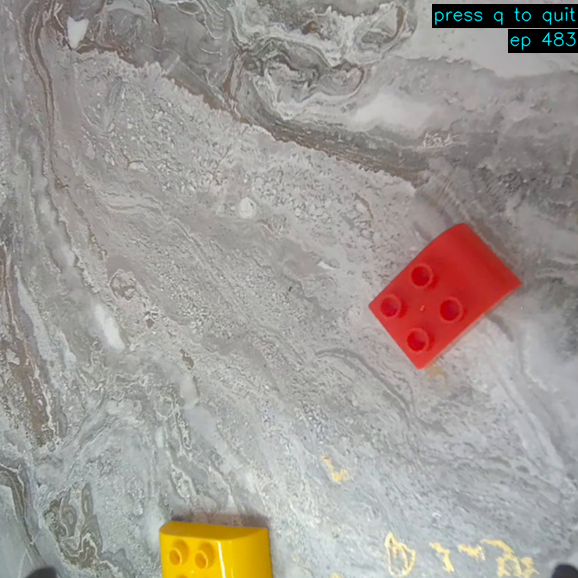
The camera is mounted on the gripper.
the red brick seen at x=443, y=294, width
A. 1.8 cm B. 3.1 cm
B
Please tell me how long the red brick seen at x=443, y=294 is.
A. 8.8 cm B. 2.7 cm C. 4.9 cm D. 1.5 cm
C
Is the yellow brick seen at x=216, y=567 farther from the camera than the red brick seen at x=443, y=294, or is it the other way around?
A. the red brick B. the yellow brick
B
